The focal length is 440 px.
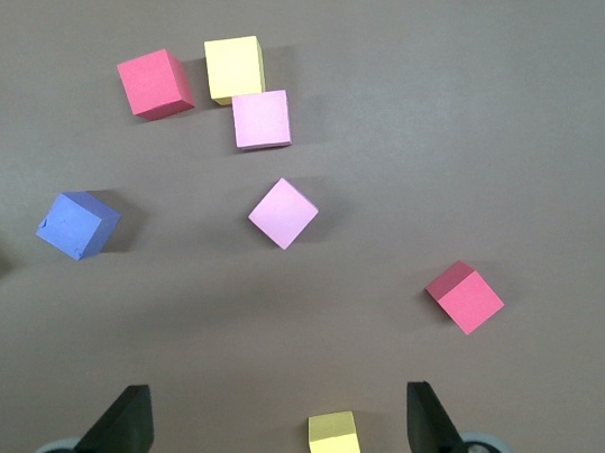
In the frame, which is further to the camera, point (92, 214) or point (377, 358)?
point (377, 358)

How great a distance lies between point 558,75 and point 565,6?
84 millimetres

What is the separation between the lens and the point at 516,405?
0.603 m

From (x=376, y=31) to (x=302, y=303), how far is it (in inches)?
14.35

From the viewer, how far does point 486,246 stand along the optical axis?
57.6cm

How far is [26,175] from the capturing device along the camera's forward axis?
0.578 metres

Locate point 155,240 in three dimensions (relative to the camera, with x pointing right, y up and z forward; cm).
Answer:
(-19.7, -1.9, 58.5)

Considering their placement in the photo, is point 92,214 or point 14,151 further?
point 14,151

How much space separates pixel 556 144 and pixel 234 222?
43.3cm

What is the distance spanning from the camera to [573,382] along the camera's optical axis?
0.597m

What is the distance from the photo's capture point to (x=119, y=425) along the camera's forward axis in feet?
0.406

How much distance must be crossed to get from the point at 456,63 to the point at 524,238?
0.247 metres

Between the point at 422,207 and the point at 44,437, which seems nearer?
the point at 422,207

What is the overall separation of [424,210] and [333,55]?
231mm

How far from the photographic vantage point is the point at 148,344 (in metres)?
0.602

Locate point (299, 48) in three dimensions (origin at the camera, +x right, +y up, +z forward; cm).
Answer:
(-0.4, 22.5, 55.1)

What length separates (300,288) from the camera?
58.9cm

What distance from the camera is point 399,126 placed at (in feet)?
1.836

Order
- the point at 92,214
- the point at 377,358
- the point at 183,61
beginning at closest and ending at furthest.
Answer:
the point at 92,214, the point at 183,61, the point at 377,358

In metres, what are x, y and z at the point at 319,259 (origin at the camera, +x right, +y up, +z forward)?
(0.023, -0.045, 0.583)

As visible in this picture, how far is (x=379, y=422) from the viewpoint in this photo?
0.610 m

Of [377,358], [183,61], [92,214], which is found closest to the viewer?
[92,214]

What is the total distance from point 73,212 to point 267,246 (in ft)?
0.787
